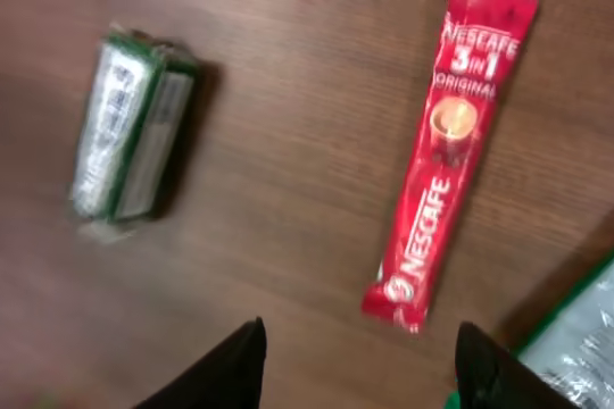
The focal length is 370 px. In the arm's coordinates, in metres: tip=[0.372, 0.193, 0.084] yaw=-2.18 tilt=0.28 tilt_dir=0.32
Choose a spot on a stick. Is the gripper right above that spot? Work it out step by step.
Stick: at (448, 170)
Going straight down, the gripper lands at: (400, 233)
Error right in the image ≈ 0.020 m
Error up in the image ≈ 0.031 m
Image right, in the arm's axes = (cos(yaw), sin(yaw)) = (cos(-2.18), sin(-2.18)) = (-0.572, -0.820)
Image up, in the arm's axes = (-sin(yaw), cos(yaw)) = (0.820, -0.572)
Move = error right × image right + error up × image up = 0.020 × (-0.572, -0.820) + 0.031 × (0.820, -0.572) = (0.014, -0.034) m
Target = tip + move = (0.372, 0.193) + (0.014, -0.034) = (0.386, 0.159) m
Length of the move = √(0.014² + (-0.034)²) = 0.037 m
Lined up (within 0.02 m)? 0.037 ≥ 0.02, so no
